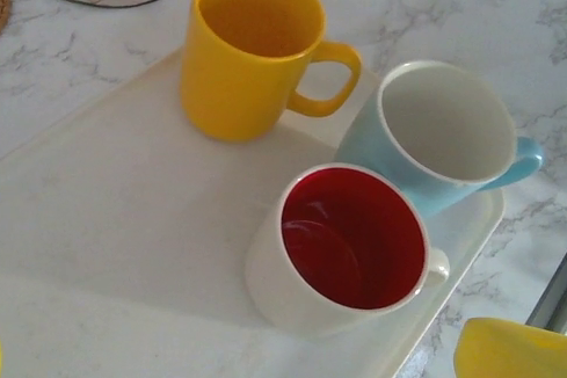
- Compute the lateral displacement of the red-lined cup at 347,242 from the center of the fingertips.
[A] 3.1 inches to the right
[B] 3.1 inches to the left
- [A] 3.1 inches to the right
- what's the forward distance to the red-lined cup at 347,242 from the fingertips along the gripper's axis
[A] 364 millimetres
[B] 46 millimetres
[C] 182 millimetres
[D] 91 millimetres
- [C] 182 millimetres
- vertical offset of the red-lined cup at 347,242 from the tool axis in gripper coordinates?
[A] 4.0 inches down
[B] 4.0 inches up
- [A] 4.0 inches down
